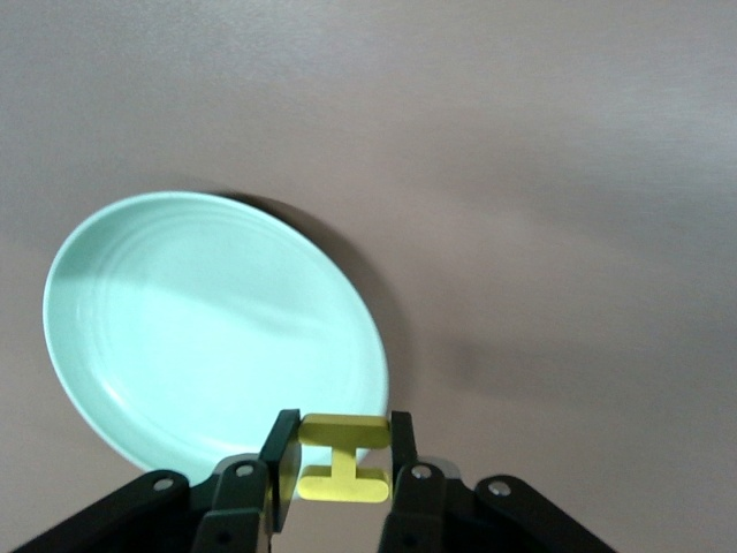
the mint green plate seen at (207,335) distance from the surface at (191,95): 5.3in.
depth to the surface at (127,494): 4.1in.
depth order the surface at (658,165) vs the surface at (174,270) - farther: The surface at (174,270).
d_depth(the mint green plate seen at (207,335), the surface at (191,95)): 1.9in.
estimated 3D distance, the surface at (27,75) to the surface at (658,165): 12.4in.
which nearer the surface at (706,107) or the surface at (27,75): The surface at (706,107).
